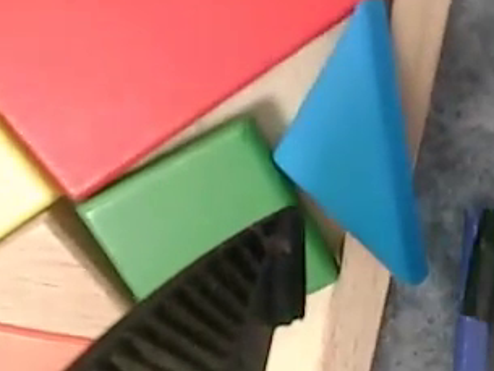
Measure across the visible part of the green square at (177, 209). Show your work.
Physical size ~ 3.6 cm
Edges: (106, 254), (269, 152)
Size in pixels = sqrt((269 - 106)**2 + (254 - 152)**2) = 192 px
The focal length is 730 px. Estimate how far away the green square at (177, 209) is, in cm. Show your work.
Distance from the camera = focal length * physical size / size in pixels = 730 * 3.6 / 192 = 13.7 cm
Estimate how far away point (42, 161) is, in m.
0.131
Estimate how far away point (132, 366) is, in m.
0.090
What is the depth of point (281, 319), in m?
0.115
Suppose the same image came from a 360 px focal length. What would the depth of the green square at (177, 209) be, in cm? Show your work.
Distance from the camera = focal length * physical size / size in pixels = 360 * 3.6 / 192 = 6.8 cm
